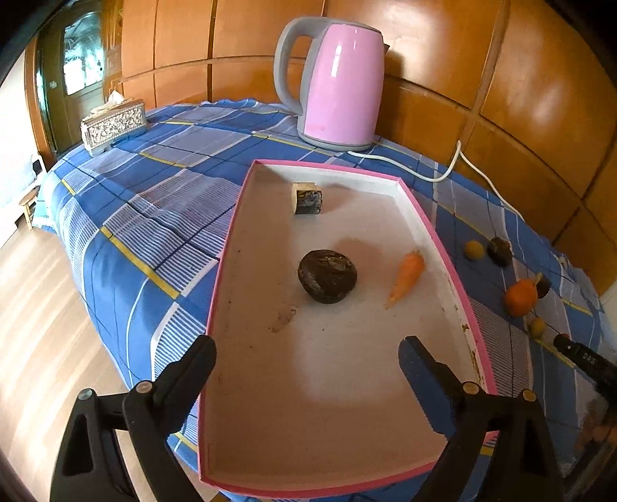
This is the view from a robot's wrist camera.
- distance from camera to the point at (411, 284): 18.5 cm
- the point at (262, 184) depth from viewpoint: 26.4 cm
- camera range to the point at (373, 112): 33.6 cm
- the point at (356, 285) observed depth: 19.2 cm
